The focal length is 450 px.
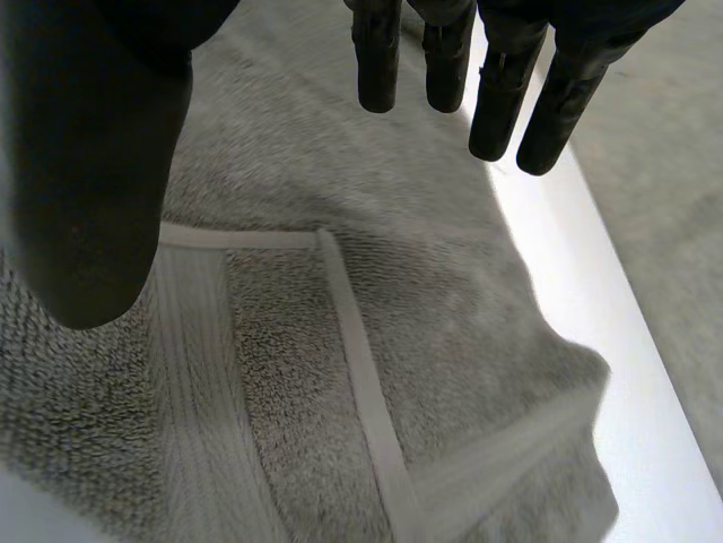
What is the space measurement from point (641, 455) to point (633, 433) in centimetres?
1.9

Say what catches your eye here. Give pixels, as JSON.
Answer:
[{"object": "towel", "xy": [340, 341]}]

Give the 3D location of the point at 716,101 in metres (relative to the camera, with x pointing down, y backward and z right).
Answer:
(-0.203, -0.539, 0.439)

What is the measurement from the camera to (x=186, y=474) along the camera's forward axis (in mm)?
159

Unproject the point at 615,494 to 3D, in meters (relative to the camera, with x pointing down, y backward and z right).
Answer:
(0.174, -0.337, 0.197)

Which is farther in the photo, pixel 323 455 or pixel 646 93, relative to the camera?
pixel 646 93

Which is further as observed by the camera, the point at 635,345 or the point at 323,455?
the point at 635,345

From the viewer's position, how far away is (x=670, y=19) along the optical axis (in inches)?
23.37

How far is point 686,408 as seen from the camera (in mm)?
514

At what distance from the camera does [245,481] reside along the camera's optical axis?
0.556ft

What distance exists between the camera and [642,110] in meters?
0.603

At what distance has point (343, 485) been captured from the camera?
19.5 cm

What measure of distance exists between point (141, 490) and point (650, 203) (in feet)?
2.123

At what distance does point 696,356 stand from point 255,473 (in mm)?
555

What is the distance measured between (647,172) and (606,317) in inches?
9.06

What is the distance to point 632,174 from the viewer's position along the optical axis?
60.1cm

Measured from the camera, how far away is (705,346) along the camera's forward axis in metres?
0.511
